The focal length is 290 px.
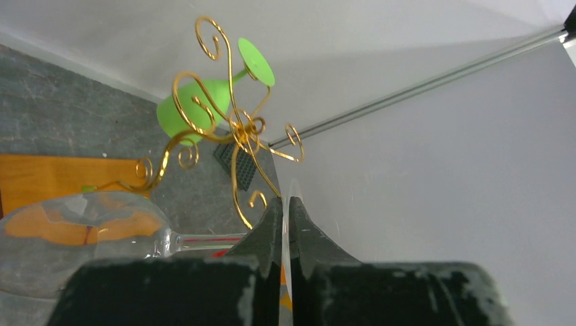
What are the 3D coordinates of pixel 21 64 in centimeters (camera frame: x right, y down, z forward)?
(-41.7, -15.3, 44.7)

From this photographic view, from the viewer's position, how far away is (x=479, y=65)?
0.869 metres

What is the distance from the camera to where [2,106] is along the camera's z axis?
411 millimetres

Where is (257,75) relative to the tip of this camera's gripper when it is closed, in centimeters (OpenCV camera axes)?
(-4.4, -13.7, 24.0)

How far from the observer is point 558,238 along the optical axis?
29.13 inches

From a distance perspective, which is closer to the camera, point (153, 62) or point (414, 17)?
point (153, 62)

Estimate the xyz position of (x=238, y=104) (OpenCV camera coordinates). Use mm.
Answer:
(-153, -165, 823)

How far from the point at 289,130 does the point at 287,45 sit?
0.442 metres

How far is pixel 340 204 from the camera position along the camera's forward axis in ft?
3.312

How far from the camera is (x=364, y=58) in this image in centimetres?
74.8

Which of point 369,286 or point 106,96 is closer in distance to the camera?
point 369,286

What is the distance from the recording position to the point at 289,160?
1121mm

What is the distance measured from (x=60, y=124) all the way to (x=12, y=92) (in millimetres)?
69

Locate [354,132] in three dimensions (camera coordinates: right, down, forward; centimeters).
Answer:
(21.7, -11.1, 102.5)

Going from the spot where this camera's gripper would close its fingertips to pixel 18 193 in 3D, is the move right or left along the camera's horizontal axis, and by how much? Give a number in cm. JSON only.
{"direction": "left", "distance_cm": 35.5}

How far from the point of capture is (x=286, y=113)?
943 millimetres

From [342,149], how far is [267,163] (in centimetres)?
27.2

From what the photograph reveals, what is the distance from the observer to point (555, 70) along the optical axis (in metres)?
0.793

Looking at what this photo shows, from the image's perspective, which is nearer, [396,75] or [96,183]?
[96,183]

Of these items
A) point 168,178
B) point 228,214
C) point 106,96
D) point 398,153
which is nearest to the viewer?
point 106,96

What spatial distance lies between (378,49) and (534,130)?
1.623 feet

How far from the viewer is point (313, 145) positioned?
1090 millimetres

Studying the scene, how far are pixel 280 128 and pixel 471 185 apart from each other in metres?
0.623

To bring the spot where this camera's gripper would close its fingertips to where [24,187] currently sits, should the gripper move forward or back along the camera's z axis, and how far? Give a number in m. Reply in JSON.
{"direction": "forward", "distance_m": 0.236}

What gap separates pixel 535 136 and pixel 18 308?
1.111 m

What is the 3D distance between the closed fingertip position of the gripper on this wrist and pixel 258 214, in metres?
0.764

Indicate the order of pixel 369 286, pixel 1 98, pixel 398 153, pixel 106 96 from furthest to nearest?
pixel 398 153 > pixel 106 96 > pixel 1 98 > pixel 369 286
